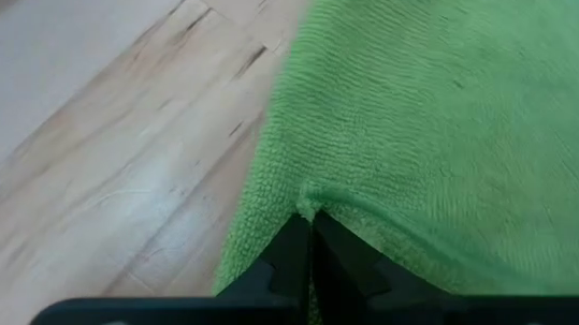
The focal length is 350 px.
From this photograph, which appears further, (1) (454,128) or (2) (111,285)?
(1) (454,128)

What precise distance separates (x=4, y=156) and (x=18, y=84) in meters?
0.02

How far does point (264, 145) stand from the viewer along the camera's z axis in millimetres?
109

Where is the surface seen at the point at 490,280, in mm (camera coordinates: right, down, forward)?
(62, 37, 109)

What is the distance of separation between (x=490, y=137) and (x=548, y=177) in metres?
0.02

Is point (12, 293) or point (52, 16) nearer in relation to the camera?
point (12, 293)

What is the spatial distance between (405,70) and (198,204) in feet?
0.28

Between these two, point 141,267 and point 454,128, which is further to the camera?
point 454,128

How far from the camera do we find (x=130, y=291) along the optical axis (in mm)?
96

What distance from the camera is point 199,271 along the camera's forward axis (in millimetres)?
99

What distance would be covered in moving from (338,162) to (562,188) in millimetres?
76

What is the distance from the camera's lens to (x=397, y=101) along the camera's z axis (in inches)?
4.74

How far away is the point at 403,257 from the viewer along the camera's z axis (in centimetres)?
10.7

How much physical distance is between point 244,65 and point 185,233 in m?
0.06

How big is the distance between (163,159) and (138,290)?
3.9cm

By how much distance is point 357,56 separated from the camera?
122 millimetres

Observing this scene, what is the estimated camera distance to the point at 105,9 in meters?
0.12

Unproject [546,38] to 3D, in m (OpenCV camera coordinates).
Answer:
(0.095, -0.046, 0.132)

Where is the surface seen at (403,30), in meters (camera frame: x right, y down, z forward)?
(0.041, -0.048, 0.128)

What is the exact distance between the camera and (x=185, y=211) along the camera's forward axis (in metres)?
0.10

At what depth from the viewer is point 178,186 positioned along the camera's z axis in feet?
0.34
